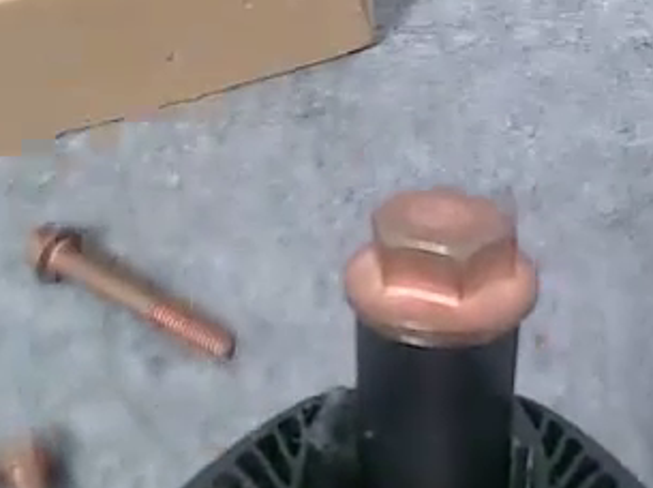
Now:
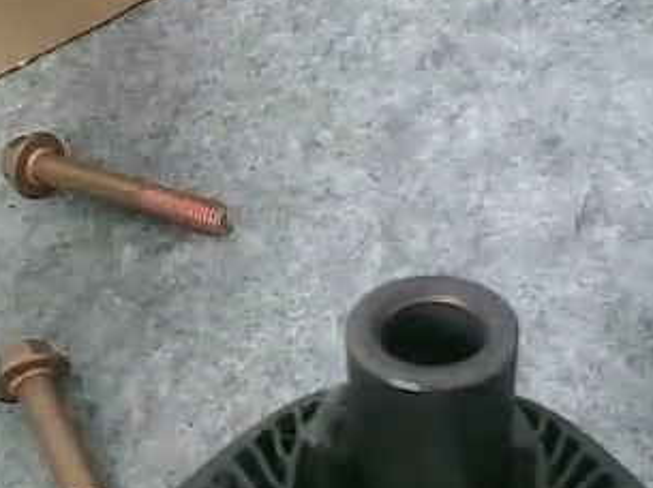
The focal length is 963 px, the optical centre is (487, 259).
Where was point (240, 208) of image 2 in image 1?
[245, 337]
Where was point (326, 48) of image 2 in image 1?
[346, 193]
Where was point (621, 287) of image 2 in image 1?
hidden
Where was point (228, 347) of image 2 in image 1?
hidden
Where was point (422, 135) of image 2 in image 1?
hidden
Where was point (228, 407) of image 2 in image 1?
out of view
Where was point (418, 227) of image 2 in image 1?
hidden
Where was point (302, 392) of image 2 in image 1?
out of view
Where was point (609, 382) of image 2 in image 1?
out of view
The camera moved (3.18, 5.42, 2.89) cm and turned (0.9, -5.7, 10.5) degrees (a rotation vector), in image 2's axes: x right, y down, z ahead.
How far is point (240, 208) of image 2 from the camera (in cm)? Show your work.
In image 1: (245, 337)
Lens distortion: small
With the camera's turn undone = (245, 337) rotated by (-0.9, 5.7, -10.5) degrees = (363, 384)
Shift in y = 384 − 208 = 176 px
Pixels from centre = 384 − 259 = 125 px
Depth = (focal length × move down − pixels from centre × move ahead) / shift = (963 × 5.42 − 125 × 2.89) / 176 = (5219.46 − 361.25) / 176 = 4858.21 / 176 = 27.6 cm
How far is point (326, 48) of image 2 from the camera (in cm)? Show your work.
In image 1: (346, 193)
Lens distortion: small
With the camera's turn undone = (346, 193) rotated by (-0.9, 5.7, -10.5) degrees = (434, 226)
Shift in y = 226 − 48 = 178 px
Pixels from centre = 226 − 259 = -33 px
Depth = (focal length × move down − pixels from centre × move ahead) / shift = (963 × 5.42 − (-33) × 2.89) / 178 = (5219.46 − (-95.37)) / 178 = 5314.83 / 178 = 29.9 cm
